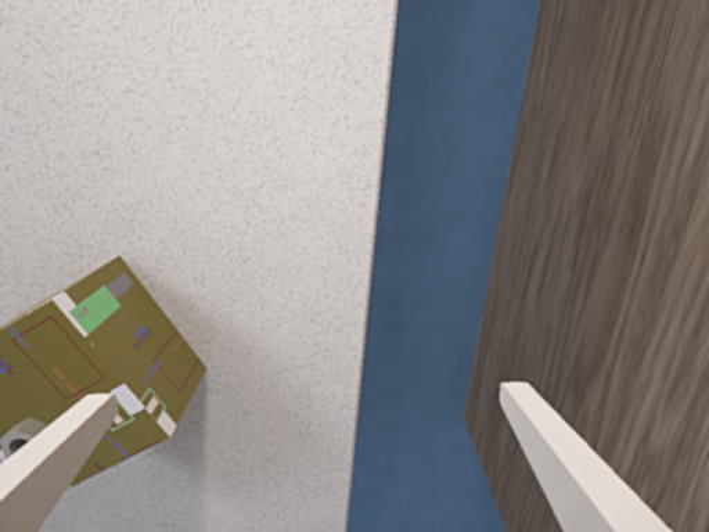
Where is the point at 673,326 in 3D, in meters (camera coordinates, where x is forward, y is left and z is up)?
(0.491, -0.344, -0.065)

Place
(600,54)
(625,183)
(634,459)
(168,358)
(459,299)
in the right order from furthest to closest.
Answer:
(459,299) → (600,54) → (625,183) → (634,459) → (168,358)

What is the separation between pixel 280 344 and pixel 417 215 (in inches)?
30.63

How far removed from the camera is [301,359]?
1.000 feet

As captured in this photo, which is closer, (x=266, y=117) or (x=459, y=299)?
(x=266, y=117)

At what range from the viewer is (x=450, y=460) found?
1.265 metres

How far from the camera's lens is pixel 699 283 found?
46.0cm

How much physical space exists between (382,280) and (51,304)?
0.898m

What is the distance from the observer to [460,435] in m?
1.238

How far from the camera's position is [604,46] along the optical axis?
0.662 meters

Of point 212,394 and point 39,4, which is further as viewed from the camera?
point 212,394

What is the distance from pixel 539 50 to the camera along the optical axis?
888 mm

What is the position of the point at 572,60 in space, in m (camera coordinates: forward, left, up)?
(0.753, -0.361, 0.340)

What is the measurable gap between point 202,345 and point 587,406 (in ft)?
1.860

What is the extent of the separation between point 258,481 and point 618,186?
0.567 metres

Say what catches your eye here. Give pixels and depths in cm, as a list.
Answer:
- box (94, 358): 22.4 cm
- nut (20, 432): 22.5 cm

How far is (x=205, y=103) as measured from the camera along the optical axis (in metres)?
0.251

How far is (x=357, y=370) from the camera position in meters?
0.308
